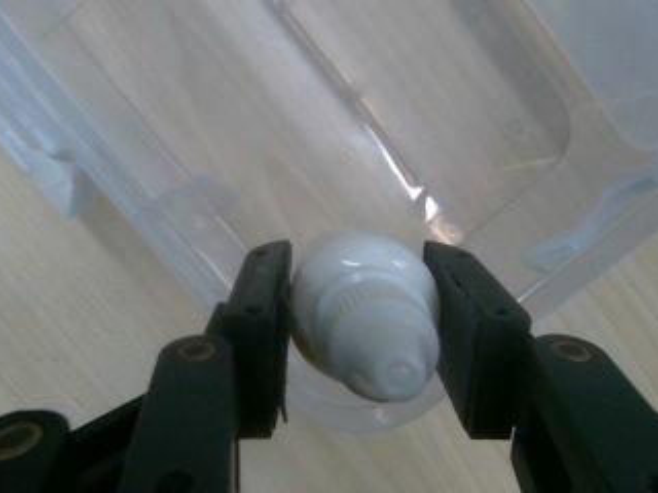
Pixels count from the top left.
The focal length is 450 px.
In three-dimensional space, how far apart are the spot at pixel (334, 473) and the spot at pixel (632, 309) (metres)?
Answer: ~0.188 meters
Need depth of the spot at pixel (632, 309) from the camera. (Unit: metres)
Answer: The spot at pixel (632, 309) sits about 0.251 meters away.
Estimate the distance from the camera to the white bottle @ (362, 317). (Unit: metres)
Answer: About 0.075 meters.
